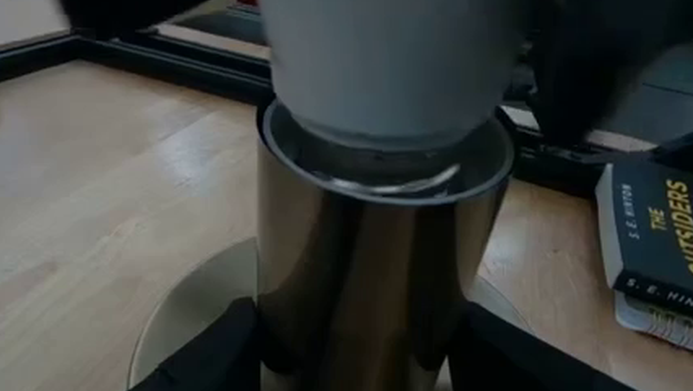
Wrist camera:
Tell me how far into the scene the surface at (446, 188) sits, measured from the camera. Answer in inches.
Approximately 2.9 inches.
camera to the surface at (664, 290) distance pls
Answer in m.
Its depth is about 0.286 metres.
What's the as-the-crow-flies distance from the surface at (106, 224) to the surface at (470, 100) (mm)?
That's roughly 270 millimetres.
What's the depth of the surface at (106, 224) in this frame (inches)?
11.4 inches from the camera.
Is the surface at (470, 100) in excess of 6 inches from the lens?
No.
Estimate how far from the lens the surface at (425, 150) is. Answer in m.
That's 0.071 metres.
